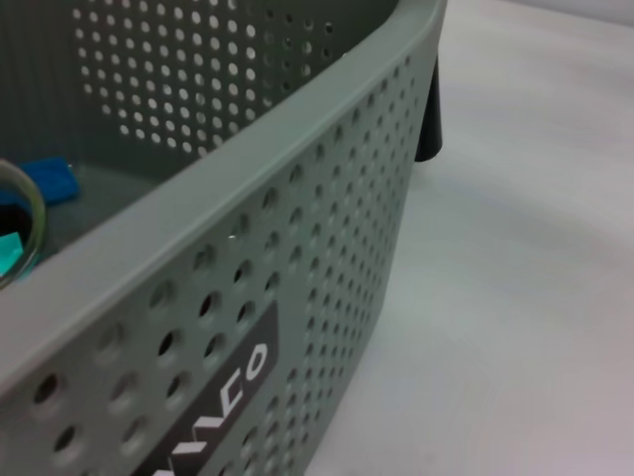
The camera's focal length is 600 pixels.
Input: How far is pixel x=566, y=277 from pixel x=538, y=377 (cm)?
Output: It comes to 7.6 cm.
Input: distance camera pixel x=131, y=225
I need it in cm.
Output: That's 7.6 cm.
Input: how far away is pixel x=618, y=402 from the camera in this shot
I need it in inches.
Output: 10.0 in or so.
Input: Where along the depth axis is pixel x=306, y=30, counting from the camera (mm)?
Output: Roughly 263 mm from the viewpoint.
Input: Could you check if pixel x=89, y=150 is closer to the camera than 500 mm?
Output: yes
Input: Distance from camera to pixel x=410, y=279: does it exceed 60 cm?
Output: no
